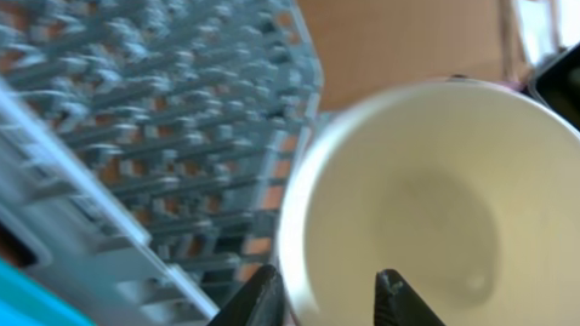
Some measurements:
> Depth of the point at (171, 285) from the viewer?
about 0.297 meters
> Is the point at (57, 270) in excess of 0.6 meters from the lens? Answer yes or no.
no
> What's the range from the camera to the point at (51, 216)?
about 0.256 meters
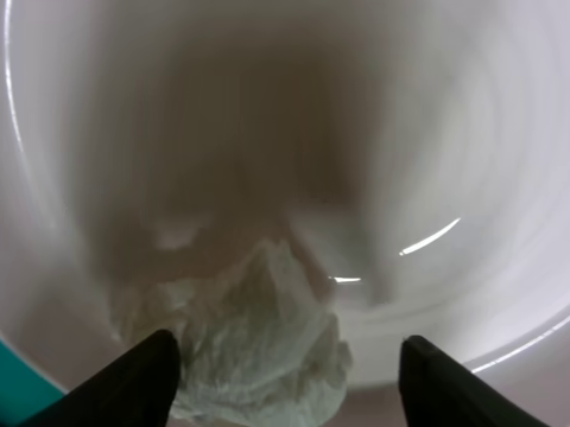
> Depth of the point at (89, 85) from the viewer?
about 0.082 meters
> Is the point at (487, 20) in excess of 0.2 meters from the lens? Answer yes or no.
no
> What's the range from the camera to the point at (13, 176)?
about 0.085 meters
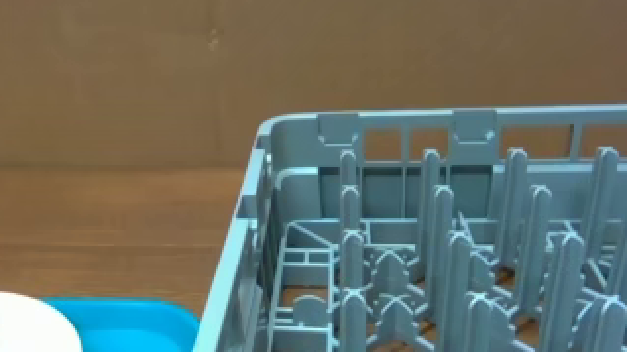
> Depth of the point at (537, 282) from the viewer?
about 0.399 meters
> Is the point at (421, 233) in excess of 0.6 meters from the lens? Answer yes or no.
no
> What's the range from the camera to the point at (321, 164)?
about 0.488 meters
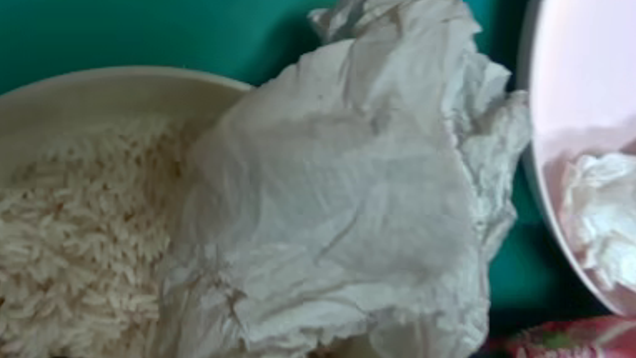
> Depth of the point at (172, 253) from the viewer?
about 0.104 meters
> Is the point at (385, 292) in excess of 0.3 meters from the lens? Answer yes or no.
no
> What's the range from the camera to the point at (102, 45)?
about 0.138 meters
